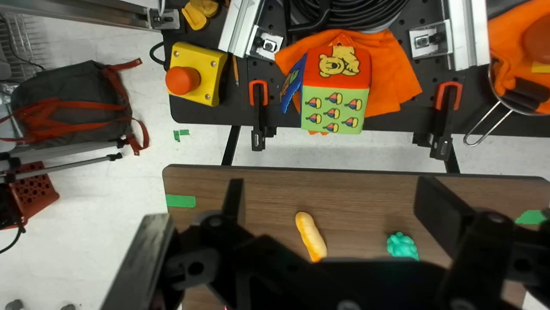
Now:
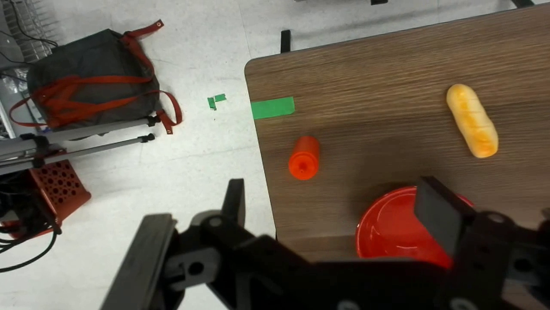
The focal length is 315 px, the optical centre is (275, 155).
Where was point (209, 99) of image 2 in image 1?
[175, 132]
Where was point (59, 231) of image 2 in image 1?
[23, 230]
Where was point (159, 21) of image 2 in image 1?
[138, 59]
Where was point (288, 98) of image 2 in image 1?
[191, 197]
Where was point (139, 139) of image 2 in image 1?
[108, 158]
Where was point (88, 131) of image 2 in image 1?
[61, 148]
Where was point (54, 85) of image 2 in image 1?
[35, 105]
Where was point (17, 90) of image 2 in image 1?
[2, 102]
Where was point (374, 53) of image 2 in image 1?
[250, 180]
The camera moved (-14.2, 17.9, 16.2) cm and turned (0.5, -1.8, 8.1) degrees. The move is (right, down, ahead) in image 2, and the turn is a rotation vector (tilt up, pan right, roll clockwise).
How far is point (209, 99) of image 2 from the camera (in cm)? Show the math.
Same point in image 1: (175, 132)
Lens distortion: small
Corrected for the turn = (175, 132) rotated by (-0.5, 1.8, -8.1) degrees = (184, 148)
Shift in y = 148 - 99 = 49 px
Pixels from centre = 148 - 155 = -7 px
Depth = (focal length × move down - pixels from centre × move ahead) / shift = (315 × 17.9 - (-7) × 16.2) / 49 = (5638.5 - (-113.4)) / 49 = 5751.9 / 49 = 117.4 cm
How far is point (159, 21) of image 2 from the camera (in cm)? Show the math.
Same point in image 1: (138, 59)
Lens distortion: small
Corrected for the turn = (138, 59) rotated by (-0.5, 1.8, -8.1) degrees = (138, 82)
Shift in y = 82 - 21 = 61 px
Pixels from centre = 82 - 155 = -73 px
Depth = (focal length × move down - pixels from centre × move ahead) / shift = (315 × 17.9 - (-73) × 16.2) / 61 = (5638.5 - (-1182.6)) / 61 = 6821.1 / 61 = 111.8 cm
